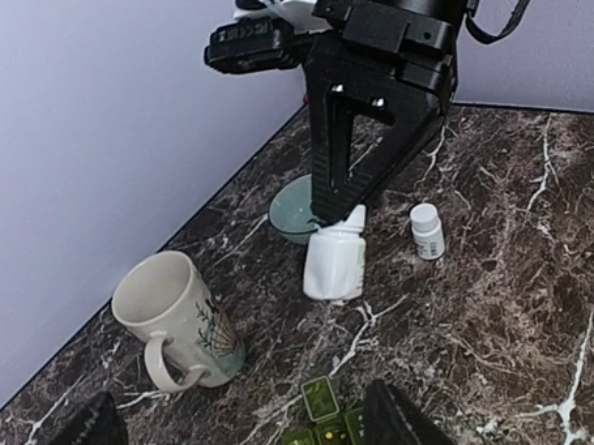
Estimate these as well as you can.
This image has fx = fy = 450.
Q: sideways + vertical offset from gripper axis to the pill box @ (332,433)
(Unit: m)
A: It's 0.080 m to the right and 0.254 m down.
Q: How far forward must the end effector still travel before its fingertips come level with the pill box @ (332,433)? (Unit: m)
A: Something like 0.154 m.
